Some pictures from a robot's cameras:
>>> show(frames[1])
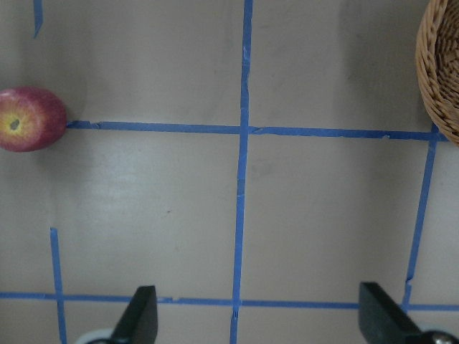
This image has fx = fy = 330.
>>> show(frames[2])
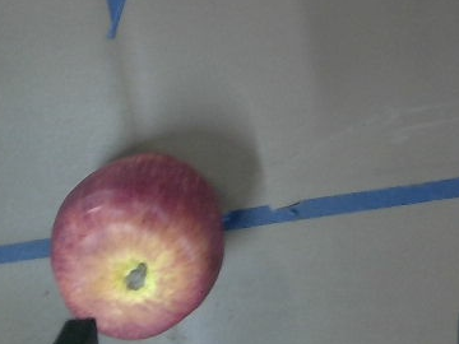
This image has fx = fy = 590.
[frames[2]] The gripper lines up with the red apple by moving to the left.
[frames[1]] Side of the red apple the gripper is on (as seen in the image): right
